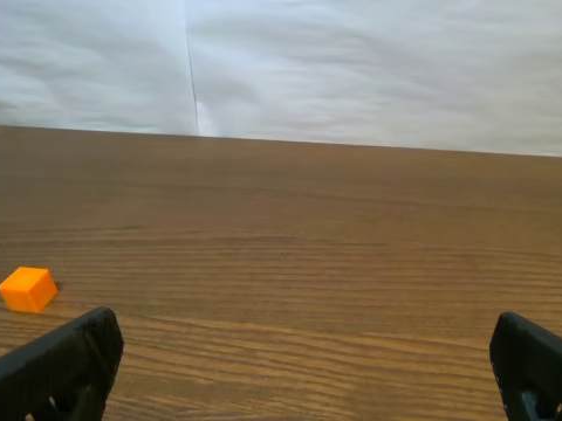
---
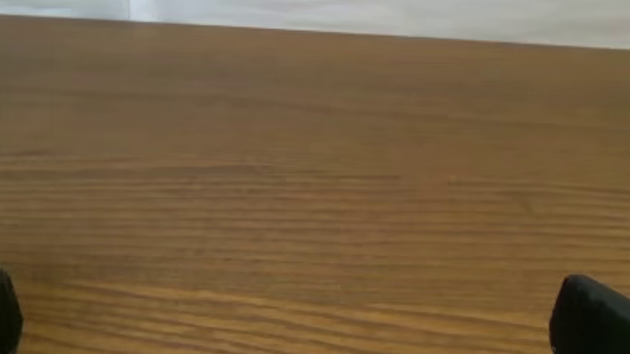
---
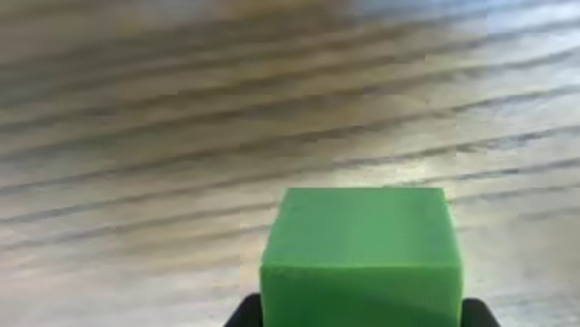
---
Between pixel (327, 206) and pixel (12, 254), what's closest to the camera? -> Pixel (327, 206), it seems.
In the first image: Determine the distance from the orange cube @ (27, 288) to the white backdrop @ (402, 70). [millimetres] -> I'd say 525 millimeters.
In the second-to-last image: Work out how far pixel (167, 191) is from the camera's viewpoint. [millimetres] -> It's 389 millimeters away.
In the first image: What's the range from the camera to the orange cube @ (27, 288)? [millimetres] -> Roughly 323 millimeters.
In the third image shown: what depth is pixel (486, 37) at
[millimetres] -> Depth: 149 millimeters.
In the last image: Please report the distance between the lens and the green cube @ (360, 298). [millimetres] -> Roughly 80 millimeters.
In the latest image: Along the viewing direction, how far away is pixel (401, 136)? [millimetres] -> Roughly 157 millimeters from the viewpoint.
